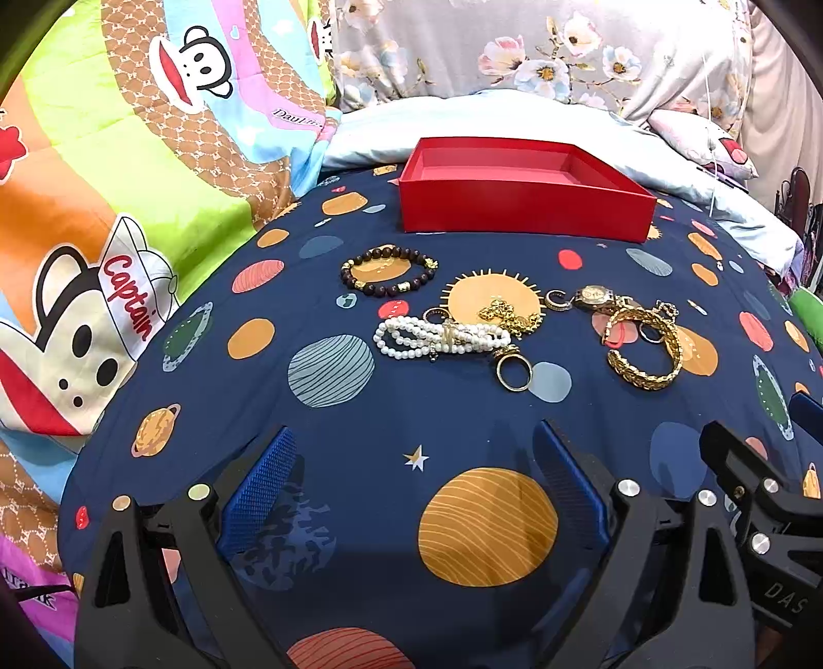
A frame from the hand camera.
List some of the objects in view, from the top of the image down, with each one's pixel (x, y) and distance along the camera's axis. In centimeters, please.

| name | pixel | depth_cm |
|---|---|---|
| red box | [446, 184] | 23.2 |
| dark brown bead bracelet | [430, 265] | 22.3 |
| gold bracelet | [662, 318] | 17.2 |
| gold chain necklace | [517, 326] | 17.6 |
| white bead bracelet | [422, 337] | 16.6 |

